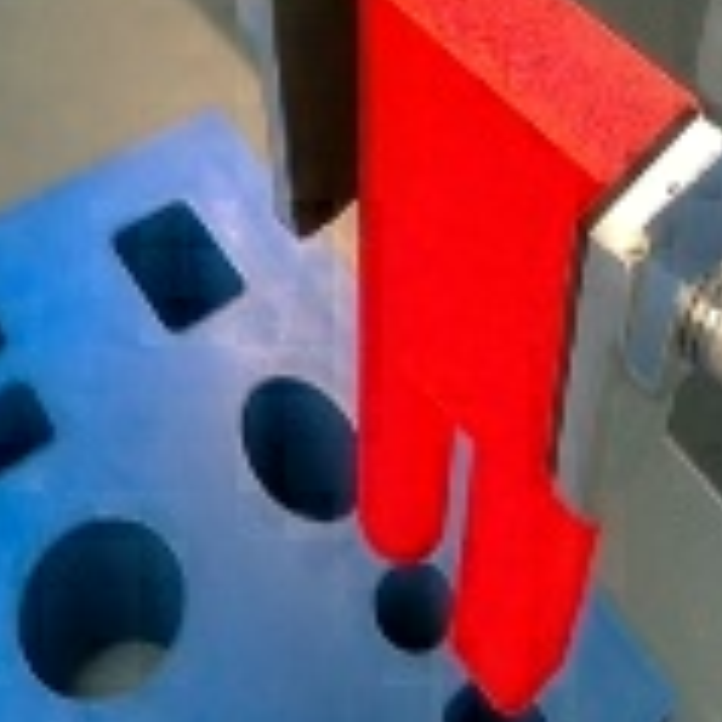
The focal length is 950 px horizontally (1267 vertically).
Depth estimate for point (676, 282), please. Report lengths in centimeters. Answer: 10.3 centimeters.
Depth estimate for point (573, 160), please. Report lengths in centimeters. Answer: 11.3 centimeters.
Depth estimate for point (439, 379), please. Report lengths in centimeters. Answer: 15.3 centimeters.
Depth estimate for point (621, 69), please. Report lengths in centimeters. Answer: 12.1 centimeters.
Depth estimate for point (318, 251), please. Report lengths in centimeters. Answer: 32.2 centimeters.
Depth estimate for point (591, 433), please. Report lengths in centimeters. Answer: 12.2 centimeters.
